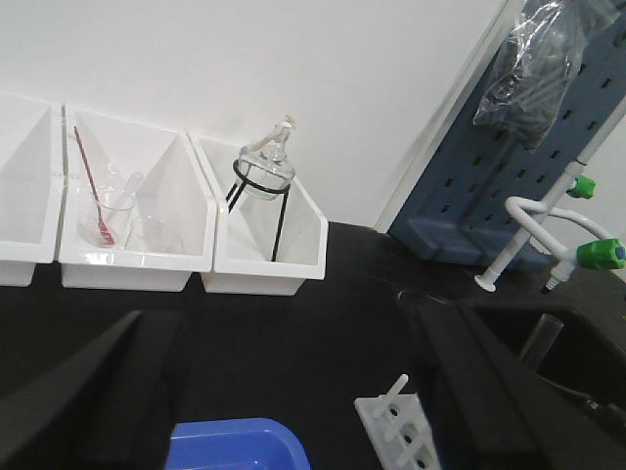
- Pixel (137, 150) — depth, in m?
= 0.661
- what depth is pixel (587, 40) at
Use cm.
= 80.6
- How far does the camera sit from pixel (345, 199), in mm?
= 890
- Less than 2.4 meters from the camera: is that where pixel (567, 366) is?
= Yes.
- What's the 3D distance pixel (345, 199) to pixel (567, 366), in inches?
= 23.3
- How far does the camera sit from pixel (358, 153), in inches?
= 32.9
